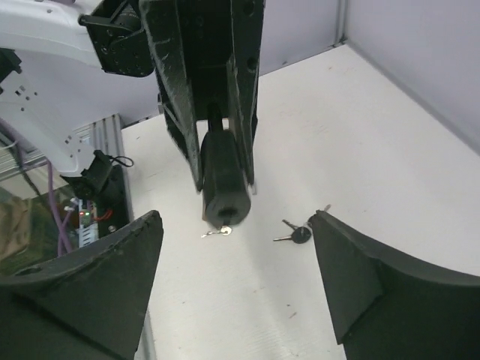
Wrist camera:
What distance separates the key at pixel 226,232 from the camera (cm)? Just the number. 57.5
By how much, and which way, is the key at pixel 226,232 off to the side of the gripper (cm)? left by 2.9
